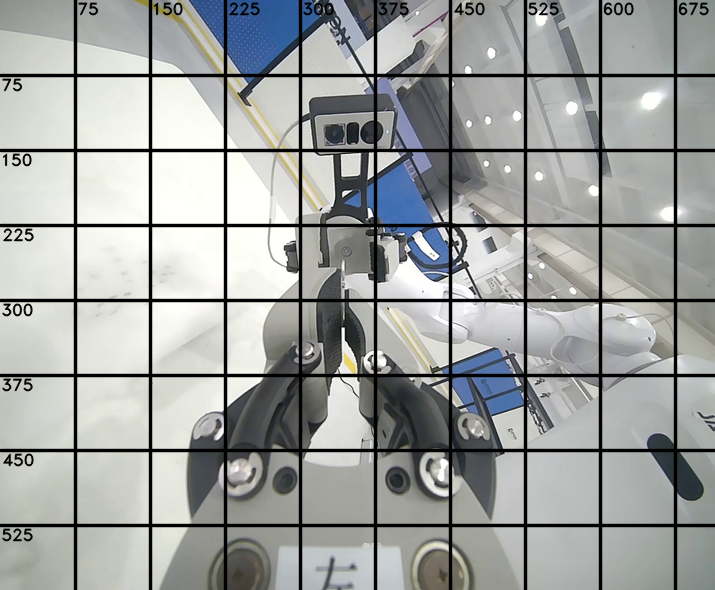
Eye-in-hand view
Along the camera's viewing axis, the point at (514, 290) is 20 ft out.
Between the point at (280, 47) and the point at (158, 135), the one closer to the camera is the point at (158, 135).
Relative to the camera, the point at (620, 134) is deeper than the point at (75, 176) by 12 ft.
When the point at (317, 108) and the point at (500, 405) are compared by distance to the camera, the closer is the point at (317, 108).
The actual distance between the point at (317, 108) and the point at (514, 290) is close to 24 ft.
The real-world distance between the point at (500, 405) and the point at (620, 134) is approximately 15 ft.
